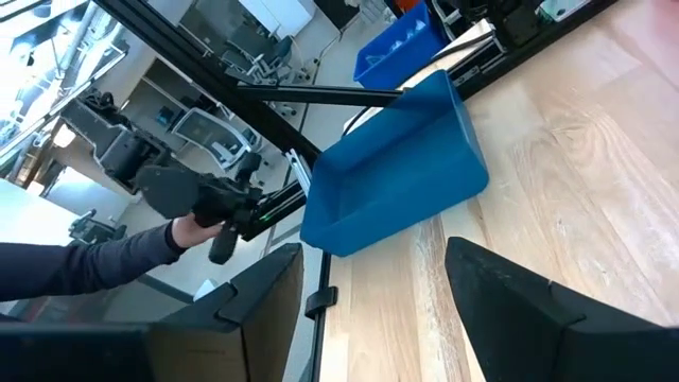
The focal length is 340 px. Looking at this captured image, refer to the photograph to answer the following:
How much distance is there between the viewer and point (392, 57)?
204.7 centimetres

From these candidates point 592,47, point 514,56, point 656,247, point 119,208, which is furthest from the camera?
point 119,208

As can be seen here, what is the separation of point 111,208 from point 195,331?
4547 mm

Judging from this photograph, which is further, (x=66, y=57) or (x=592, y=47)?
(x=66, y=57)

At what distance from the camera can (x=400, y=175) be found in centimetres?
49.5

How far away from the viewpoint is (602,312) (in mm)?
61

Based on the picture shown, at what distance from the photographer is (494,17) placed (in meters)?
0.433

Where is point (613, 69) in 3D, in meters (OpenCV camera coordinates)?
(0.280, -0.128, 0.350)

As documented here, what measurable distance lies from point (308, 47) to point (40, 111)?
319.5 centimetres

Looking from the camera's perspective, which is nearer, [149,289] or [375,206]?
[375,206]

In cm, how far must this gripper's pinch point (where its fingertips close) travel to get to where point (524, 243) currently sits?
26.0

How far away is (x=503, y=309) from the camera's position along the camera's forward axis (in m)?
0.075

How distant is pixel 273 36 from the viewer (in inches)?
182.65

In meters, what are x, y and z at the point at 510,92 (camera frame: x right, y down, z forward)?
(0.219, -0.130, 0.441)

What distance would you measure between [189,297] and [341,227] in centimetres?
108.9

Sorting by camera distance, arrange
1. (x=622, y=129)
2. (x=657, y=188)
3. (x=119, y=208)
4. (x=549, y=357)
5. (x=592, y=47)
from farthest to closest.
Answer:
(x=119, y=208) > (x=592, y=47) > (x=622, y=129) > (x=657, y=188) > (x=549, y=357)

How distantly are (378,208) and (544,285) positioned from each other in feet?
1.104

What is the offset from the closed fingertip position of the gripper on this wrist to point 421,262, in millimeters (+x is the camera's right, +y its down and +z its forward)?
(81, 59, 278)

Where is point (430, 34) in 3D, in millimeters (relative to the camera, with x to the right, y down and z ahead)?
(517, -919, 1979)

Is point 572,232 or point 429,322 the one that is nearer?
point 572,232

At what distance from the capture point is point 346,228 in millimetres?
440

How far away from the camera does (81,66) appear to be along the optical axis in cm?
411.0

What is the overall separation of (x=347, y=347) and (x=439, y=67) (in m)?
0.469

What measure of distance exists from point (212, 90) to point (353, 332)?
1.277 feet

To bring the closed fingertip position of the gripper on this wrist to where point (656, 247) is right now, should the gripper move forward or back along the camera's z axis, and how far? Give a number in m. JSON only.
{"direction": "forward", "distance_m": 0.133}

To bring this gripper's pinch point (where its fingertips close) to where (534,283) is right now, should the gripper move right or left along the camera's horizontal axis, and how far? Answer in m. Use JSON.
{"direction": "right", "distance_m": 0.031}

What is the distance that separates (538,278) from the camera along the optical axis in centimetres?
7.6
